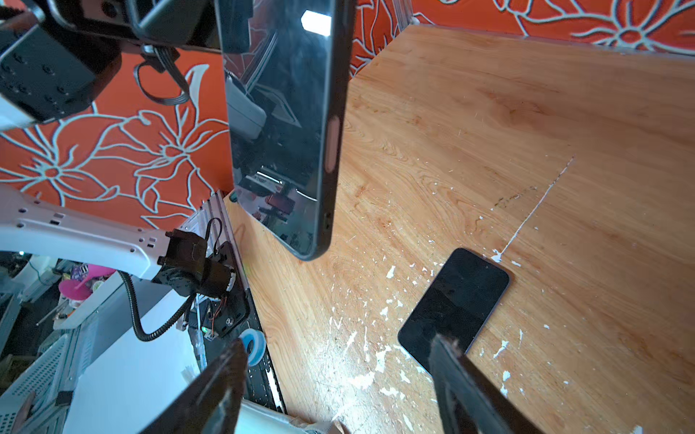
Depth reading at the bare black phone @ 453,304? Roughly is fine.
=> 30 centimeters
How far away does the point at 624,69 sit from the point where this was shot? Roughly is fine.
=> 36 centimeters
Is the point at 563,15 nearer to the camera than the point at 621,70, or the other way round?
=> The point at 621,70
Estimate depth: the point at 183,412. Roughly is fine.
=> 6 centimeters
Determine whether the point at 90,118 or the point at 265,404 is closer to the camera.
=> The point at 265,404
